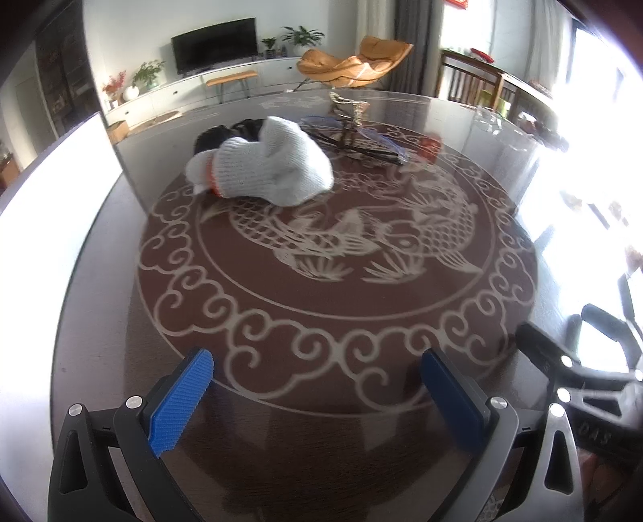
Between point (128, 194) and point (365, 288), which is nearer the lens?
Point (365, 288).
So how far away from us is point (240, 83) in this picture? A rough figure will do.
The camera is 1.81 m from point (240, 83).
Please tell me whether point (355, 282) or point (165, 232) is farther from the camera.
It would be point (165, 232).
does the camera sit more than 0.06 m from point (160, 288)
(yes/no)
Yes.
the camera and point (400, 378) less than 0.2 m apart? (yes/no)
Yes.
What's the 3D distance point (355, 282) to point (400, 378)? A rough figure will do.
It's about 0.06 m.
I need the actual distance from point (240, 83) to point (160, 288), not the on-screen one. A rough figure will do.
2.65 m or so.
